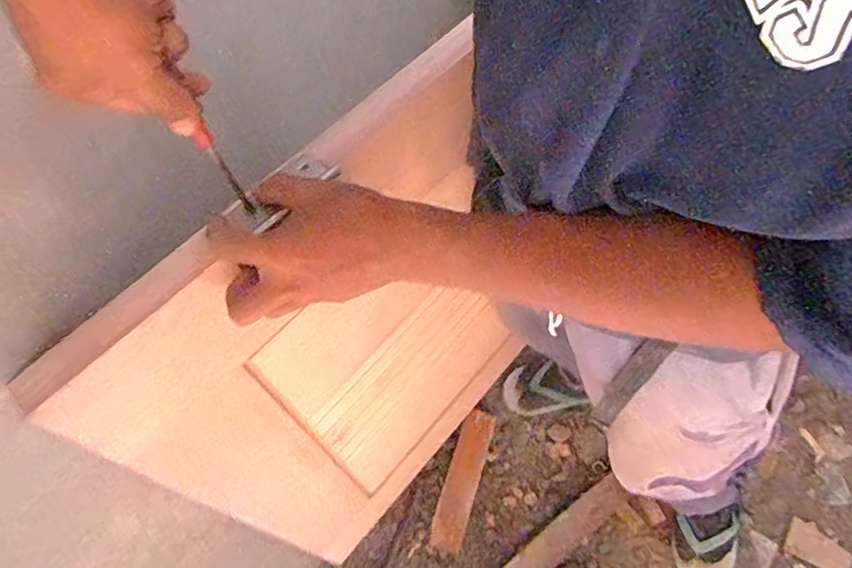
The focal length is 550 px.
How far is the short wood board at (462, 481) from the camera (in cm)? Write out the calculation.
Edges: (482, 410), (441, 554)
Actual size ≈ 30.6 cm
Size in pixels = sqrt((482 - 441)^2 + (554 - 410)^2) = 150 px
Distance = focal length * actual size / size in pixels = 550 * 30.6 / 150 = 112.2 cm
